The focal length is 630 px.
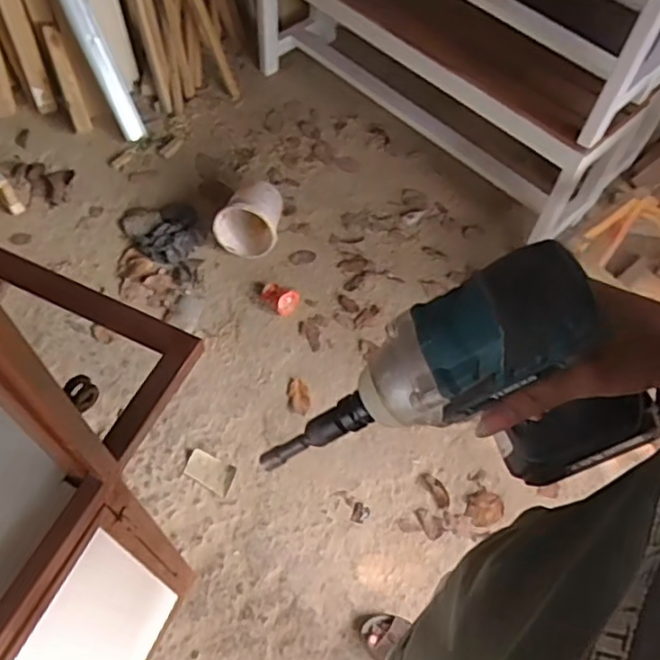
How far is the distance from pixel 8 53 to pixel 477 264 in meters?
1.735

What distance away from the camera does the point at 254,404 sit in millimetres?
1690

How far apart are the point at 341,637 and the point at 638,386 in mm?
1261

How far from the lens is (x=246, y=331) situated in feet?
5.921

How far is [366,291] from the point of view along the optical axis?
187.1 cm

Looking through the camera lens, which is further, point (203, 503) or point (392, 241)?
point (392, 241)

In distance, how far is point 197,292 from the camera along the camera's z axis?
1.881m

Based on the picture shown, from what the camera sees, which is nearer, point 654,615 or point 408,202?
point 654,615

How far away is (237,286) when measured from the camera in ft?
6.185

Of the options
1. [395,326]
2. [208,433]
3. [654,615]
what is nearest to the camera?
[654,615]

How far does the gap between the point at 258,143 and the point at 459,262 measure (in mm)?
816

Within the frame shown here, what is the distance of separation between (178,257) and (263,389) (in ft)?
1.681

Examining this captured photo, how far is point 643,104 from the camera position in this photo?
161.7 cm

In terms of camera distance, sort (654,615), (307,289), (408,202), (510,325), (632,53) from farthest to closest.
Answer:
(408,202), (307,289), (632,53), (510,325), (654,615)

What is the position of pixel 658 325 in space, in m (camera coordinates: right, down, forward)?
(0.174, -0.002, 0.334)

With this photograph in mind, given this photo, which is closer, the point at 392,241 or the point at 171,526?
the point at 171,526

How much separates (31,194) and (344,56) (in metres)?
1.229

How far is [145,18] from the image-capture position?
2.246m

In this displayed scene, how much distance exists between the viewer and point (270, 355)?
1.814m

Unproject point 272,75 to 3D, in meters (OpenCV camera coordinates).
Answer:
(-0.222, -0.992, 2.452)

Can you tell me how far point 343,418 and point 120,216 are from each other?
1.888 m

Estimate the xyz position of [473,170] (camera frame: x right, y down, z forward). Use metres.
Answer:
(0.474, -0.528, 2.084)

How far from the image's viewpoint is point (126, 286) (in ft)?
6.191
